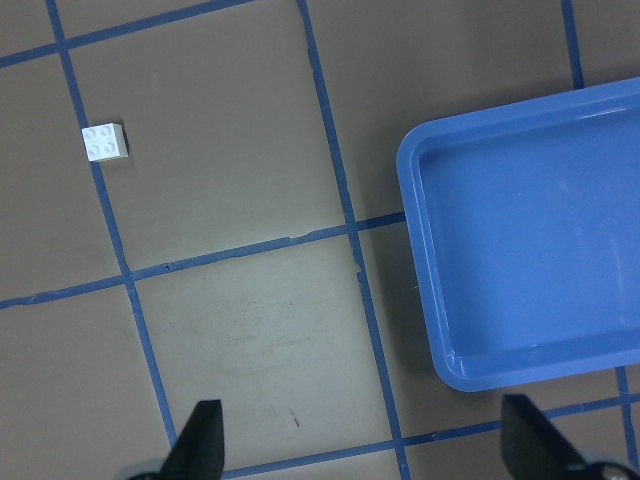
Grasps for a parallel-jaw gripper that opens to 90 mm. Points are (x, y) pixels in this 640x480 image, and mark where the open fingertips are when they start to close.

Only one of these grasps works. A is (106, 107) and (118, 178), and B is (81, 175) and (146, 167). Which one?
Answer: A

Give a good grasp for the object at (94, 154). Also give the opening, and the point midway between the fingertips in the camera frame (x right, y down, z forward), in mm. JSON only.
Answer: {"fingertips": [[77, 149], [141, 141]], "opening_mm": 68, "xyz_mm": [-214, -97, 466]}

